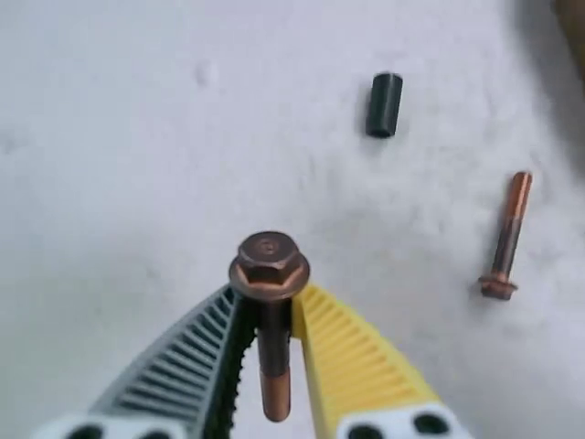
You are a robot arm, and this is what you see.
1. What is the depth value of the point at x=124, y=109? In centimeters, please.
28.1
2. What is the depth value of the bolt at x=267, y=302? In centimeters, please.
10.7
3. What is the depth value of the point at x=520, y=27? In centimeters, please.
26.2
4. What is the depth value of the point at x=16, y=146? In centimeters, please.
28.5
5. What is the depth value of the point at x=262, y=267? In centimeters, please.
10.3
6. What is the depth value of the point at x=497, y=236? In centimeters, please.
24.4
